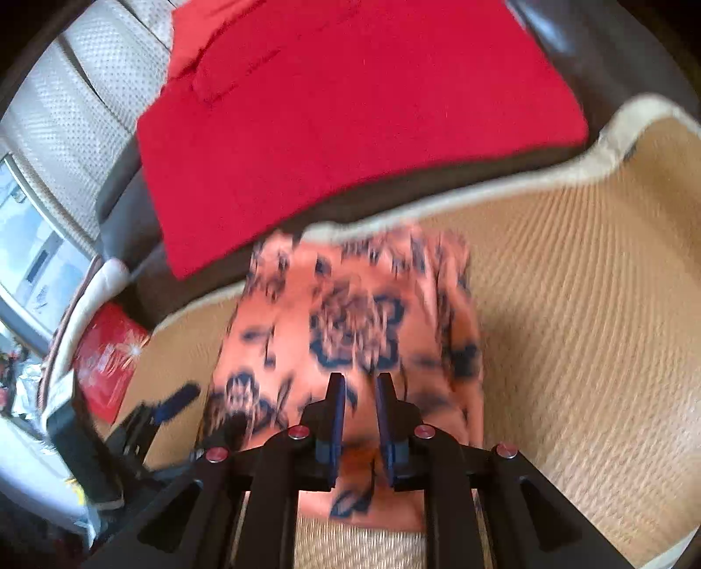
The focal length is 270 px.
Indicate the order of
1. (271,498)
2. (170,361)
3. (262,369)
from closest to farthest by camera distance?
1. (271,498)
2. (262,369)
3. (170,361)

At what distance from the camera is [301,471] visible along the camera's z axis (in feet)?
0.213

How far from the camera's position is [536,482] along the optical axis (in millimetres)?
47

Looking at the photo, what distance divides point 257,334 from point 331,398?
134mm

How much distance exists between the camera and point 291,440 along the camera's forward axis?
7.2cm

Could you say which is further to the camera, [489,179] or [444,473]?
[489,179]

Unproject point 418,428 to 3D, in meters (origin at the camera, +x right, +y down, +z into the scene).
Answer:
(0.020, 0.038, 0.076)

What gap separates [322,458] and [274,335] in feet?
0.473

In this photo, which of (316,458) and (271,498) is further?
(316,458)

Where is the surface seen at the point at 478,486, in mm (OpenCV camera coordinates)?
(36, 53, 59)

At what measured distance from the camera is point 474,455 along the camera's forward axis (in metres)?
0.064

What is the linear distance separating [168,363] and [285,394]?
0.405m

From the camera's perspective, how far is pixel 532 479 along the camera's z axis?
4.9cm

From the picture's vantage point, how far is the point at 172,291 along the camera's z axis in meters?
0.556

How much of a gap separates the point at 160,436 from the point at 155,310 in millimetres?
430

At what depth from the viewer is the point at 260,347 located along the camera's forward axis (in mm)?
200

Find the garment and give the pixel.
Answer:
(351, 315)

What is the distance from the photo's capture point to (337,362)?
0.562 feet
